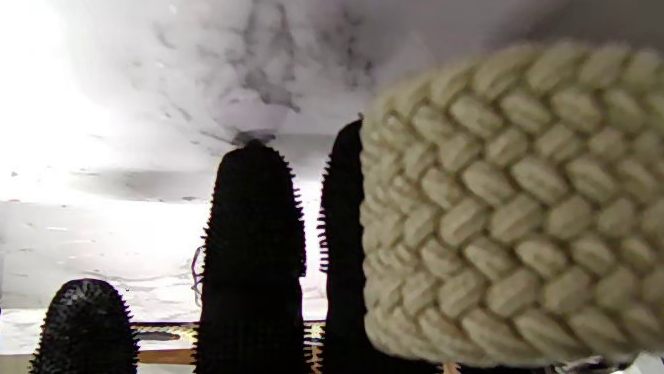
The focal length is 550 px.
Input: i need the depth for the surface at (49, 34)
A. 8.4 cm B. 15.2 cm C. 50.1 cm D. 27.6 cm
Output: A
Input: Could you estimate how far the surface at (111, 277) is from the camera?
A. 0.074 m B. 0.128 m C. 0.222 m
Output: C
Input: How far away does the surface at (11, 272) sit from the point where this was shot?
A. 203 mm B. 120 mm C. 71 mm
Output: A
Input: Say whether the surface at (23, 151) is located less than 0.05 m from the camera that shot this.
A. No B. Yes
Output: A
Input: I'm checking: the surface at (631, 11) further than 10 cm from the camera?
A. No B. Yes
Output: A
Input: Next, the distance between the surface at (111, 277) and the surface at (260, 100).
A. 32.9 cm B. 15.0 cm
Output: B
